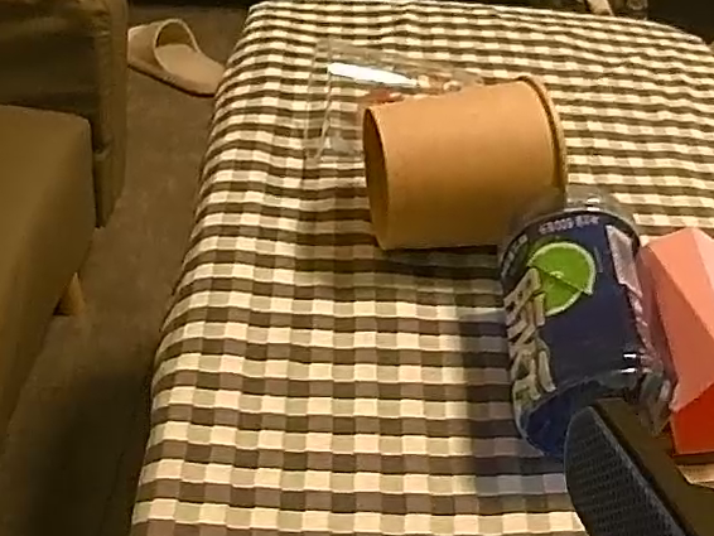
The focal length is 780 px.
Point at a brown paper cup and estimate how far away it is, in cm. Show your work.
Location: (454, 163)
Endpoints: (453, 93), (476, 243)
Span in pixels = √((476 − 453)² + (243 − 93)²) = 152 px
Physical span ≈ 7.4 cm
Distance = focal length × physical span ÷ span in pixels = 780 × 7.4 ÷ 152 = 38.0 cm
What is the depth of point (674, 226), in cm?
41.4
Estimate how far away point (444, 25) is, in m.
0.59
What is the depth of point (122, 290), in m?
1.07
